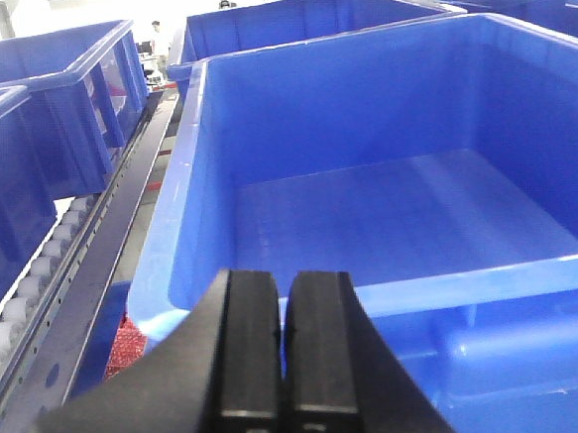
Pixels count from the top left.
The depth at point (314, 80) is 0.550 m.
The estimated depth of point (313, 14) from the camera is 0.925 m.
Between point (11, 427) and point (480, 145), the one closer to the camera is point (11, 427).
In this photo, of point (26, 350) and point (23, 41), the one closer to the camera is point (26, 350).
Point (309, 159) lies at roughly 0.597 m from the camera.
Point (11, 427) lies at a distance from point (23, 41) of about 0.763 m.
Point (480, 145) and point (314, 80) are 0.208 m apart.
